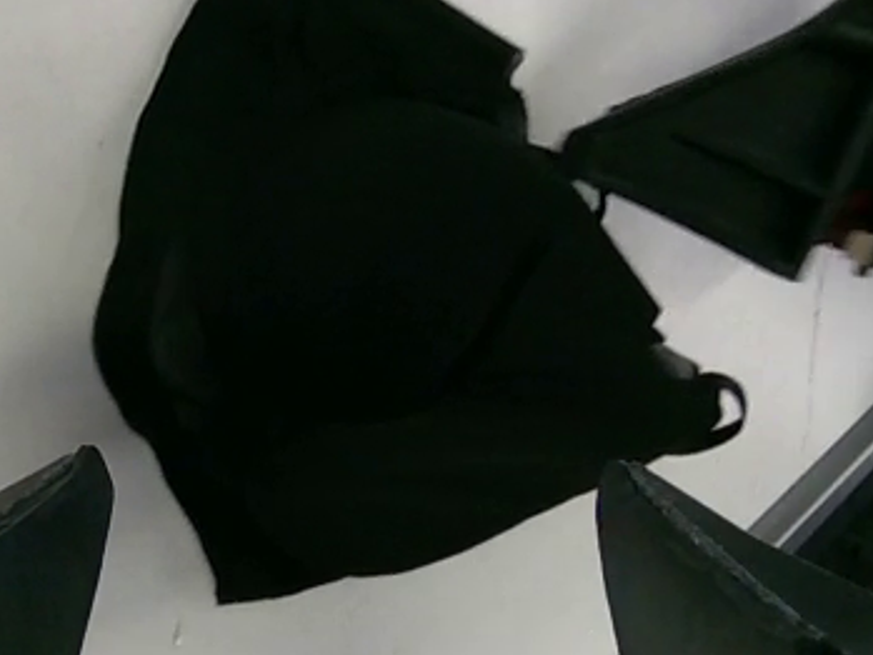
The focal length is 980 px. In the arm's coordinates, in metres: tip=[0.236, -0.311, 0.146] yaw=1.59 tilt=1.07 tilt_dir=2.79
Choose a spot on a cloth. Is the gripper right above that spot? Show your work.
Cloth: at (378, 343)
Where the gripper would land: (94, 456)
Gap right in the image ~ 0.060 m
Gap up in the image ~ 0.030 m
Image right, in the arm's axes = (cos(yaw), sin(yaw)) = (cos(1.59), sin(1.59)) = (-0.019, 1.000)
Image up, in the arm's axes = (-sin(yaw), cos(yaw)) = (-1.000, -0.019)
Move = gap right * image right + gap up * image up = 0.060 * (-0.019, 1.000) + 0.030 * (-1.000, -0.019) = (-0.031, 0.059) m
Target = tip + move = (0.236, -0.311) + (-0.031, 0.059) = (0.205, -0.252) m
Length of the move = sqrt((-0.031)**2 + 0.059**2) = 0.067 m
Lined up (within 0.02 m)? 0.067 >= 0.02, so no
